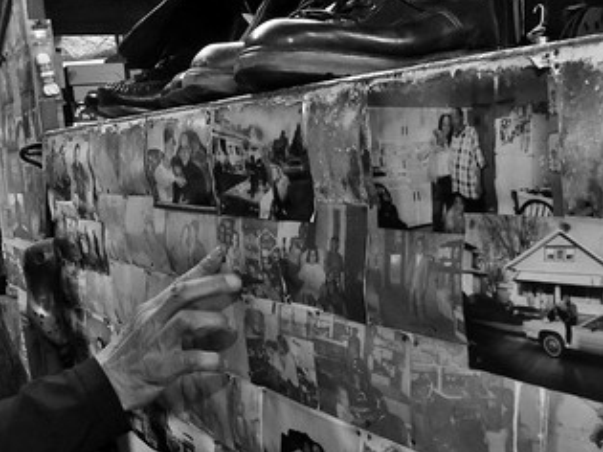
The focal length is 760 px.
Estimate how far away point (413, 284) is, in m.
0.630
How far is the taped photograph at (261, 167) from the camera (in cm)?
80.5
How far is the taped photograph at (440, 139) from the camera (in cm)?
59.1
